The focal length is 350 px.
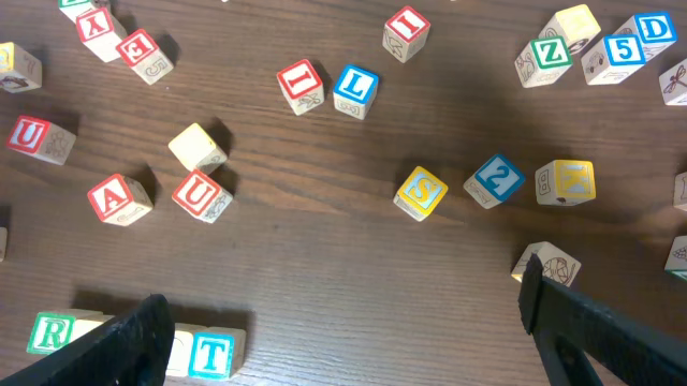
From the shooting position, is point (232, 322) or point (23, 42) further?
point (23, 42)

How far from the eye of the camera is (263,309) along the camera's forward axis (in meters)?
0.28

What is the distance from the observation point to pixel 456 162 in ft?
1.00

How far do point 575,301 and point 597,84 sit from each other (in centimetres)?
32.9

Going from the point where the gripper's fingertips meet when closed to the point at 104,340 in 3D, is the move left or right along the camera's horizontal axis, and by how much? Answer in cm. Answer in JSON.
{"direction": "left", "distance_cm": 4.7}

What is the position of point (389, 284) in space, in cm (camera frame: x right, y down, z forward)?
(4.0, 7.6, 28.3)

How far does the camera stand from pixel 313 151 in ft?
1.02

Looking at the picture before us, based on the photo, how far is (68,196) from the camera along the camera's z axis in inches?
12.17

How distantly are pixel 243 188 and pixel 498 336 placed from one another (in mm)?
242

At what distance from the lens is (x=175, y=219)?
11.87 inches

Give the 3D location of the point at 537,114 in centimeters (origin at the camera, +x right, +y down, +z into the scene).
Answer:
(17.9, -7.0, 31.5)

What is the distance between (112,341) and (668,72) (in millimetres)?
439

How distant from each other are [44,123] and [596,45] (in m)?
0.48

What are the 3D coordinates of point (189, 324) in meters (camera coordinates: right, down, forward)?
(-0.118, 0.104, 0.271)

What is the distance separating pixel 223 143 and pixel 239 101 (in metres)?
0.04

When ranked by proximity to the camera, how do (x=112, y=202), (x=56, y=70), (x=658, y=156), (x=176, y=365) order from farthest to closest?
(x=56, y=70) → (x=658, y=156) → (x=112, y=202) → (x=176, y=365)

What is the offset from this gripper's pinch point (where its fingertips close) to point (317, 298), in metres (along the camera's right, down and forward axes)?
(-0.018, 0.052, 0.187)

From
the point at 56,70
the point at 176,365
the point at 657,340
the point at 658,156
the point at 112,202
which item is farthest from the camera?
the point at 56,70

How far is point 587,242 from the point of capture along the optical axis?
0.29 meters

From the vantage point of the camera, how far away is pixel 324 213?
0.30 m

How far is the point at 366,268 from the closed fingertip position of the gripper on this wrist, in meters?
0.20

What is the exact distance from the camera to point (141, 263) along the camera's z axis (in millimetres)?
293

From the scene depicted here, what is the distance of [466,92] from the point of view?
32.2 centimetres

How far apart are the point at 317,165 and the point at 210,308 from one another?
148 mm

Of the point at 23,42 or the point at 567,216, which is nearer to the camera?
the point at 567,216

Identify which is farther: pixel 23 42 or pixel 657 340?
pixel 23 42

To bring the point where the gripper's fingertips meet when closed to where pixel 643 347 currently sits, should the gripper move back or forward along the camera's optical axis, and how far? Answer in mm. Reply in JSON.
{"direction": "back", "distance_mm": 34}
